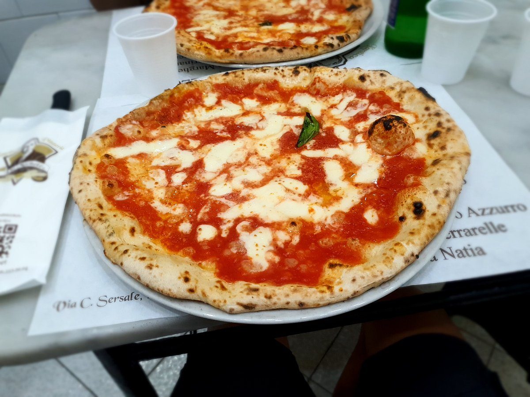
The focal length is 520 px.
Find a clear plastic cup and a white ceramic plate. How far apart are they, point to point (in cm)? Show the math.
Clear plastic cup: pixel (150, 50), depth: about 55.8 cm
White ceramic plate: pixel (279, 312), depth: about 36.3 cm
Offset in the image plane: about 27.5 cm
Depth offset = 55.8 - 36.3 = 19.5 cm
Total distance = sqrt(offset in the image plane^2 + depth offset^2) = sqrt(27.5^2 + 19.5^2) = 33.7 cm
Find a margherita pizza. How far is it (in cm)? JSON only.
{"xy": [273, 184], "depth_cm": 45.9}
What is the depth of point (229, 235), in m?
0.422
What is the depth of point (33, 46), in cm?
72.6
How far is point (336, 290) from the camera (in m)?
0.365
